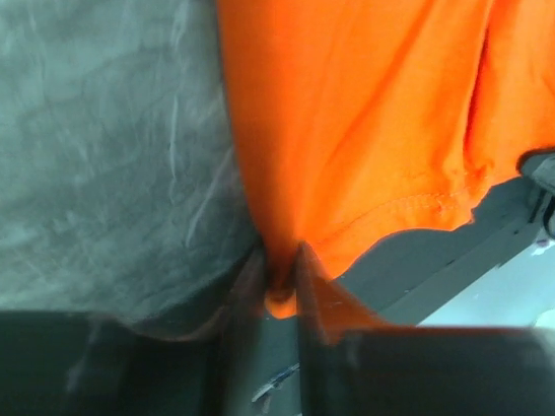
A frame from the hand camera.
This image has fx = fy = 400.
A string stretched from point x=241, y=213 to point x=139, y=275 would measure 3.8 centimetres.
The distance between the camera and point x=433, y=245 comes out to 24.2 centimetres.
Measured from the camera, point x=139, y=275 is 12.6 centimetres away.
The distance of point x=397, y=237 from point x=355, y=168 is about 7.7 centimetres.
Going straight from point x=536, y=151 to point x=433, y=245 covers 7.8 centimetres.
